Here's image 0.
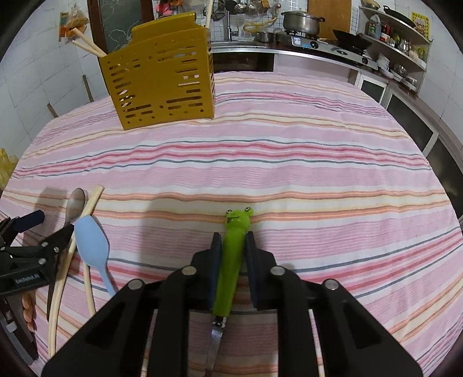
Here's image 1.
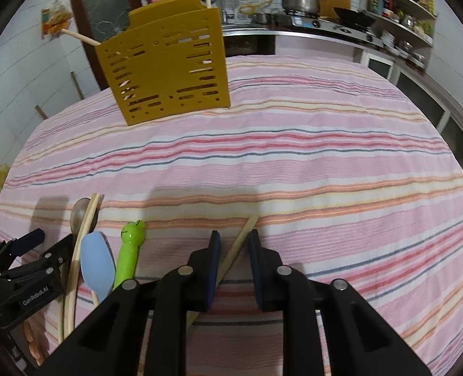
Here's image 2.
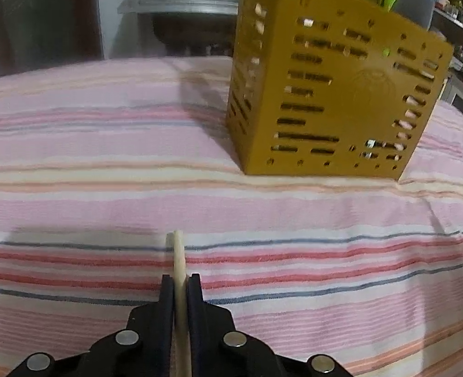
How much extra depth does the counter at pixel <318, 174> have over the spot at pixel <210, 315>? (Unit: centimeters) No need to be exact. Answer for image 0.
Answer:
7 centimeters
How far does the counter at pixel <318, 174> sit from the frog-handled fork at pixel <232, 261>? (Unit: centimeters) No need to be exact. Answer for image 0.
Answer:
12 centimeters
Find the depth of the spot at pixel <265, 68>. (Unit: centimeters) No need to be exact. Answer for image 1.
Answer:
28 centimeters
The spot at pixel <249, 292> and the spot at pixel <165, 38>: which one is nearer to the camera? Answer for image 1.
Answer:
The spot at pixel <249, 292>
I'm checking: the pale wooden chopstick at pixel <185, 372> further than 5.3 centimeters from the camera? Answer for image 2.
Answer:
Yes
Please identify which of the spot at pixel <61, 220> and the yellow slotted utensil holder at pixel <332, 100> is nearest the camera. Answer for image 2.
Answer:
The spot at pixel <61, 220>
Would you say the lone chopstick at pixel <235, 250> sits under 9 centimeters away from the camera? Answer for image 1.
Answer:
No
